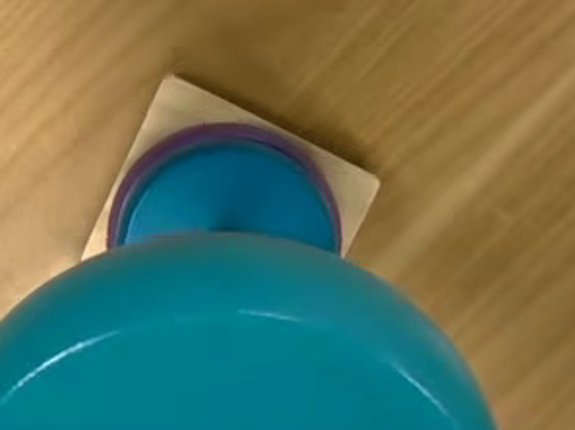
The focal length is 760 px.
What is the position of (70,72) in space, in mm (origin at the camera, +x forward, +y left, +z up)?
(269, 78, 51)

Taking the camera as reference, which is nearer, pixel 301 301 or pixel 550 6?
pixel 301 301

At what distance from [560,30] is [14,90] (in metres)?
0.199

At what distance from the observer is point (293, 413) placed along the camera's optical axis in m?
0.067

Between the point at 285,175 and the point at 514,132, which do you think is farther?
the point at 514,132

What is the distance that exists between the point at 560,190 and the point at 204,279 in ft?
0.847

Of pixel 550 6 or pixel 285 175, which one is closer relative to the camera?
pixel 285 175

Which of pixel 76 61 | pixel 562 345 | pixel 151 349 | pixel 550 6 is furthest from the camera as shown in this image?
pixel 562 345

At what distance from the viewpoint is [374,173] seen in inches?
11.40

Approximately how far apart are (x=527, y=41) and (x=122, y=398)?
25.9 cm

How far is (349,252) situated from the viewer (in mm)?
293

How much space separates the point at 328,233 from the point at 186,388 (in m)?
0.163

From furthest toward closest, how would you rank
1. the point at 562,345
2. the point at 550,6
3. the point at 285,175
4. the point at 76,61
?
the point at 562,345 → the point at 550,6 → the point at 76,61 → the point at 285,175

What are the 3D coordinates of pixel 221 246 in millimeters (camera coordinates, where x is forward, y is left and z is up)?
(73, 6, -3)

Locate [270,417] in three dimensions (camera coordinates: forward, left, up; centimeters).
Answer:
(6.7, 0.2, -1.8)

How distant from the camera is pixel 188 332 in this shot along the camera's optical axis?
0.065 m

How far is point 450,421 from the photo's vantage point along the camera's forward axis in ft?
0.229

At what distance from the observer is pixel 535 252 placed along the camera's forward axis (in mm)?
303

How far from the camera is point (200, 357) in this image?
6.5 centimetres

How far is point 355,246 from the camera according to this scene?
0.292 m

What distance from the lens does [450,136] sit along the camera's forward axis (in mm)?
291

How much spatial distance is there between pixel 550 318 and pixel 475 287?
34 mm

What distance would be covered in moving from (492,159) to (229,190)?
0.393 feet
